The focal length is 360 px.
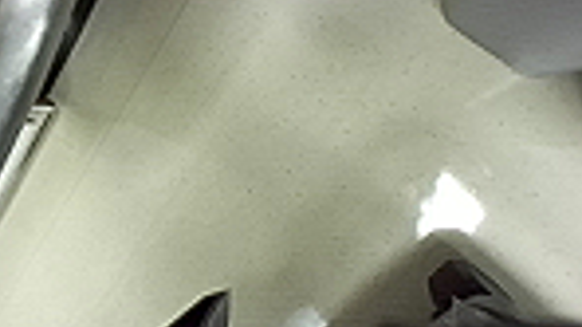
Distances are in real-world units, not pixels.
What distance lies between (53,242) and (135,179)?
12.50 inches

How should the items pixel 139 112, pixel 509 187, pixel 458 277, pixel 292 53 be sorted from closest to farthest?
pixel 458 277 < pixel 509 187 < pixel 292 53 < pixel 139 112

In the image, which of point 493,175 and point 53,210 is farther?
point 53,210

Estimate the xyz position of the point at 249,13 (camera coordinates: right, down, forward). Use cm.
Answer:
(-8.2, -29.9, 70.3)

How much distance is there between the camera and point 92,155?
85.2 cm

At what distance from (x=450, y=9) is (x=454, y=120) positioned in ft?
0.591

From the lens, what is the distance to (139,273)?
2.748ft

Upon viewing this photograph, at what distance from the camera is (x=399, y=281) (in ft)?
2.165

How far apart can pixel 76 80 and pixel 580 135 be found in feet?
3.353

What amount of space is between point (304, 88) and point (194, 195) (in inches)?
13.07

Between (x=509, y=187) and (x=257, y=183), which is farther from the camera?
(x=257, y=183)

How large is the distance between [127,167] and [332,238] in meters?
0.496

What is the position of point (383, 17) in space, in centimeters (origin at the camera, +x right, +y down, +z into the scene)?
(16.5, -26.0, 62.9)

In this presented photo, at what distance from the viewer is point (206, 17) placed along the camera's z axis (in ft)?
2.394

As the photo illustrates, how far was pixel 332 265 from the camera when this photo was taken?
69.9cm

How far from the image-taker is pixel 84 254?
88.5 cm

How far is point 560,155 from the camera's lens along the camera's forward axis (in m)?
0.568

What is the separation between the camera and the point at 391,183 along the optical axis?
0.650 metres

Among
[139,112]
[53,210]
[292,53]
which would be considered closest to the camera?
[292,53]

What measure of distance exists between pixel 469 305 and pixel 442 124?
322mm

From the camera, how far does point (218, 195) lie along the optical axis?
0.760 m

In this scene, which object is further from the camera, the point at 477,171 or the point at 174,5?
the point at 174,5

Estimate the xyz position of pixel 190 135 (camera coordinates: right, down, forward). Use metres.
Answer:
(-0.217, -0.060, 0.768)
